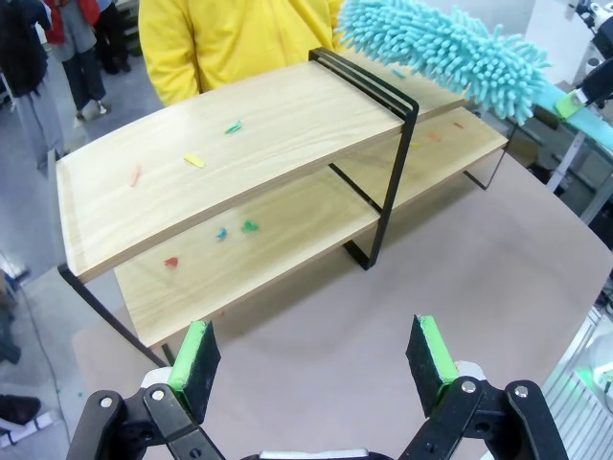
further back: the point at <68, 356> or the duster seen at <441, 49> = the point at <68, 356>
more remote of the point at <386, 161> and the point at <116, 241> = the point at <386, 161>
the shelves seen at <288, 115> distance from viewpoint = 39.8 cm
